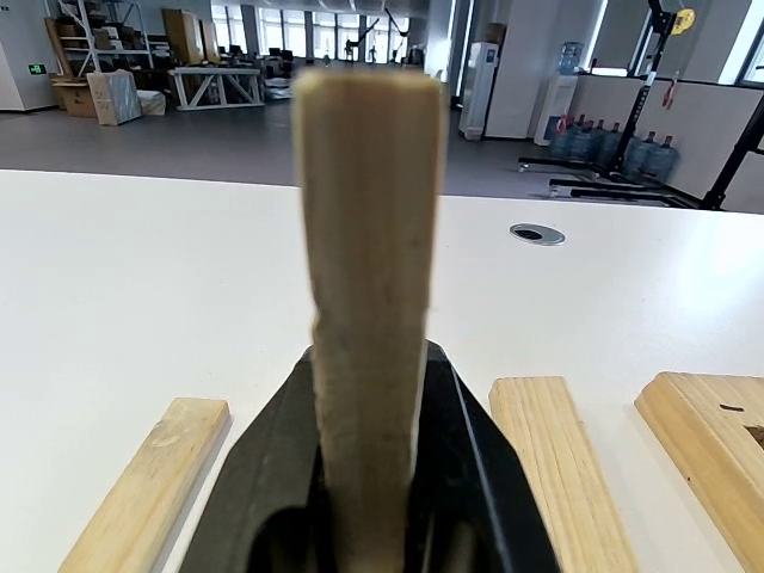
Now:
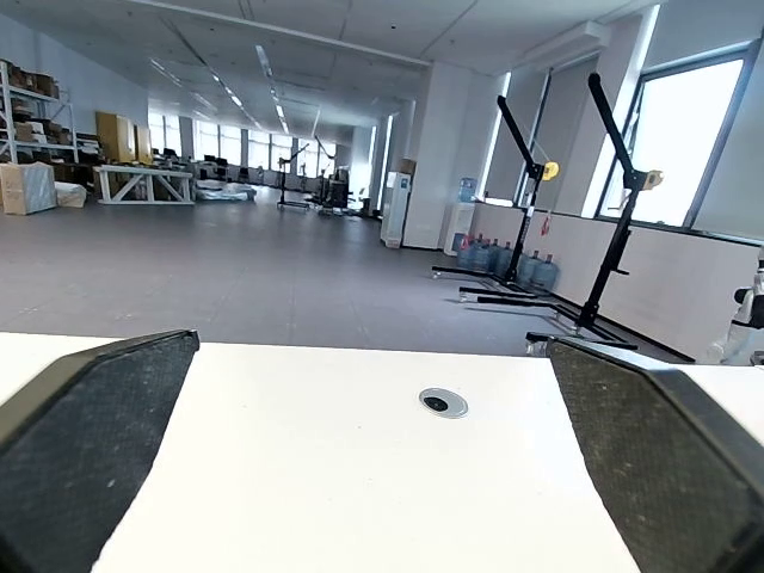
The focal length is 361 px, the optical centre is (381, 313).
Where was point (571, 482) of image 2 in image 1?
[683, 297]
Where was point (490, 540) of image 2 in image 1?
[587, 328]
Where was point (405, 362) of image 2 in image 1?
[495, 203]
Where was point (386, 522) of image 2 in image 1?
[480, 308]
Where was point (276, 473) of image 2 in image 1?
hidden
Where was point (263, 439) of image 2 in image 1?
hidden
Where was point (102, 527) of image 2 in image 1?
on the gripper
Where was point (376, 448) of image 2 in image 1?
[468, 261]
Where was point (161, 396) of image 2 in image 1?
on the gripper
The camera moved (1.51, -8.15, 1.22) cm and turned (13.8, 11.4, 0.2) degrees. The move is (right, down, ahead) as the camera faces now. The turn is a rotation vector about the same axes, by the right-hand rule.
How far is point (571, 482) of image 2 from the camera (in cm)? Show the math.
Same point in image 1: (683, 297)
Lens distortion: small
Corrected for the turn = (683, 297) rotated by (-13.8, -11.4, -0.2) degrees = (581, 381)
Parallax in y = 381 - 482 = -101 px
Pixels from centre = 381 - 313 = 68 px
Depth = (focal length · move down - pixels from centre · move ahead) / parallax = (361 · (-8.15) - 68 · 1.22) / (-101) = (-2942.15 - 82.96) / (-101) = -3025.11 / (-101) = 30.0 cm
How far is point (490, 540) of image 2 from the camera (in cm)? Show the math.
Same point in image 1: (587, 328)
Lens distortion: small
Corrected for the turn = (587, 328) rotated by (-13.8, -11.4, -0.2) degrees = (506, 412)
Parallax in y = 412 - 540 = -128 px
Pixels from centre = 412 - 313 = 99 px
Depth = (focal length · move down - pixels from centre · move ahead) / parallax = (361 · (-8.15) - 99 · 1.22) / (-128) = (-2942.15 - 120.78) / (-128) = -3062.93 / (-128) = 23.9 cm
